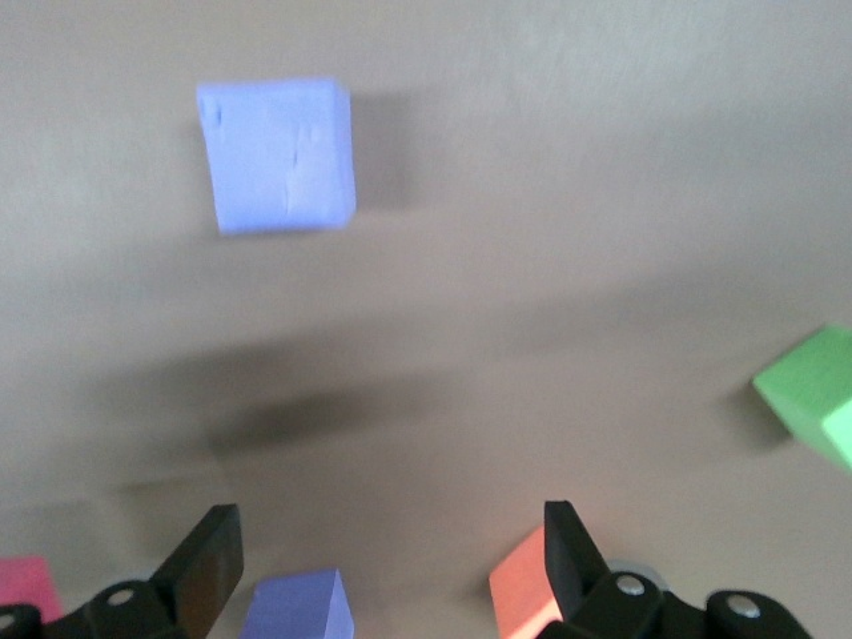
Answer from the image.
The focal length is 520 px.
Should someone push the green cube near (811, 393) rightward, as the camera sees it, to bring it within the gripper's reach?
no
When the gripper slides sideways to push the orange cube near (519, 593), which side of the gripper leads, left or right, from the camera's view?
right
If your gaze crosses the photo side to side and lands on the green cube near (811, 393) earlier than the orange cube near (519, 593), which edge is it heading toward, right or left?
left
